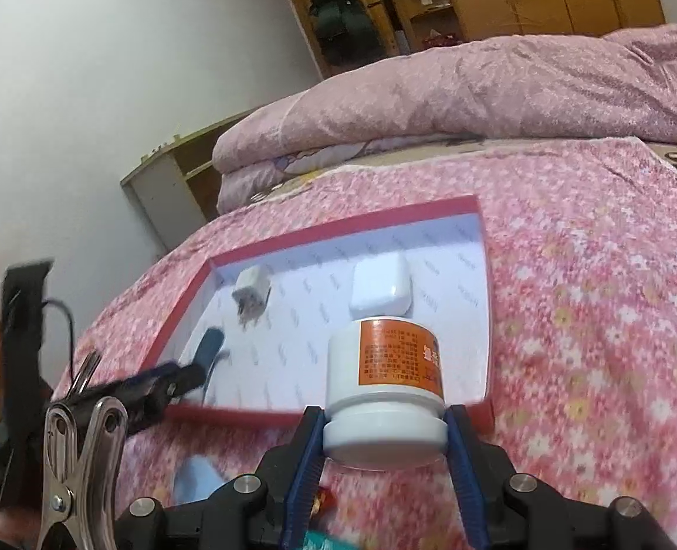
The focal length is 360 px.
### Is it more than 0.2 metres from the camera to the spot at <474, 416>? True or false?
False.

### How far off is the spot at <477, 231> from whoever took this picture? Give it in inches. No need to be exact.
~10 inches.

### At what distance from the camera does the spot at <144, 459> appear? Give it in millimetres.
~243 millimetres.

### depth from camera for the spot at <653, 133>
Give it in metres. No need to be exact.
~0.37 metres.

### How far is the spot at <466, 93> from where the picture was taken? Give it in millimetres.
~605 millimetres.

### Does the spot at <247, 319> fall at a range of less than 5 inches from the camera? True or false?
False.

